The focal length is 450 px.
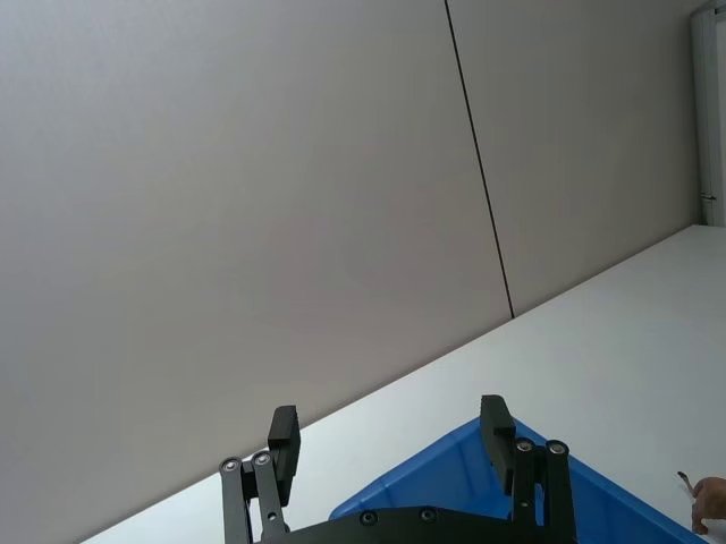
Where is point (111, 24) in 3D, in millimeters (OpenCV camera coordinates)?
(-247, -235, 432)

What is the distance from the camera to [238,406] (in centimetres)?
54.3

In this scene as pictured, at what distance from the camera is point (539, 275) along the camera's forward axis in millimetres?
699

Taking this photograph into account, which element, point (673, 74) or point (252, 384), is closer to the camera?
point (252, 384)

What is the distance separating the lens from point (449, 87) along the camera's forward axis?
1.914ft

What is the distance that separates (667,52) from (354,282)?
63.6cm

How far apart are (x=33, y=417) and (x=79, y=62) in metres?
0.361

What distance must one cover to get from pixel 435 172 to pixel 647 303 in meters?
0.347

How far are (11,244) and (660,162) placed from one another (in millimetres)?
920

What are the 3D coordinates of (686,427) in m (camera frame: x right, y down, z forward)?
(0.297, 0.150, 0.407)

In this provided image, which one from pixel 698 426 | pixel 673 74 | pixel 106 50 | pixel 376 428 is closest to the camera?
pixel 698 426

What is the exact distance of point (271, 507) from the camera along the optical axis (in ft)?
0.480

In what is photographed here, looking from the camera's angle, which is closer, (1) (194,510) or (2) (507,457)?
(2) (507,457)

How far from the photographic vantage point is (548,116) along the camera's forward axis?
25.59 inches

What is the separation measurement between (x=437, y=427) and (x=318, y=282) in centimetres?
22.1

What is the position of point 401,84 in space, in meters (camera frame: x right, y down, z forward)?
(0.045, -0.226, 0.557)

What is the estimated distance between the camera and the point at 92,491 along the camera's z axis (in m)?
0.493

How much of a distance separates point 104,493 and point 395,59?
2.004 ft

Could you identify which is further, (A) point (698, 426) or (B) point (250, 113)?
(B) point (250, 113)

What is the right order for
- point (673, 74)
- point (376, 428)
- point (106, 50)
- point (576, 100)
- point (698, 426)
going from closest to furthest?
1. point (698, 426)
2. point (106, 50)
3. point (376, 428)
4. point (576, 100)
5. point (673, 74)

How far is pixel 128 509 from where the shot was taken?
0.511 meters

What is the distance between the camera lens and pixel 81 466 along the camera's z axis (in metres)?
0.483

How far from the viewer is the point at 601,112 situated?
2.252 ft
